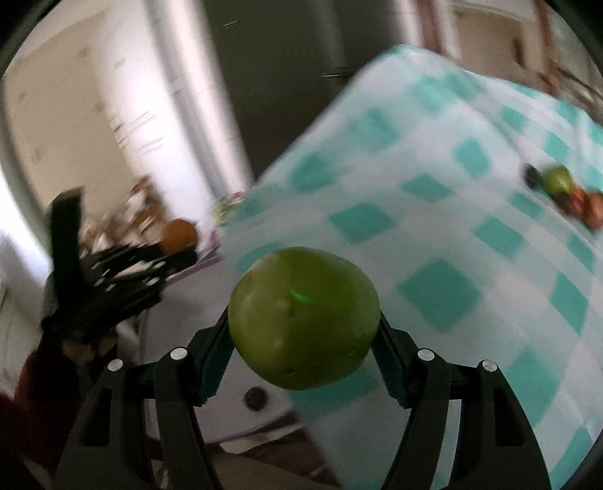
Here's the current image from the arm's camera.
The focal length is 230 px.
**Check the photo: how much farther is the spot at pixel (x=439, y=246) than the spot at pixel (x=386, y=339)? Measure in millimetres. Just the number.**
112

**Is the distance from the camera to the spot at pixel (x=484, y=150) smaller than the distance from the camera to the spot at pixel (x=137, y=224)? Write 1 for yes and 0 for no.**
1

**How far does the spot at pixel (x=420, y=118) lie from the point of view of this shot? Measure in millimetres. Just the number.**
259

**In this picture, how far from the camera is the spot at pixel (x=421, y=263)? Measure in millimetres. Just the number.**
186

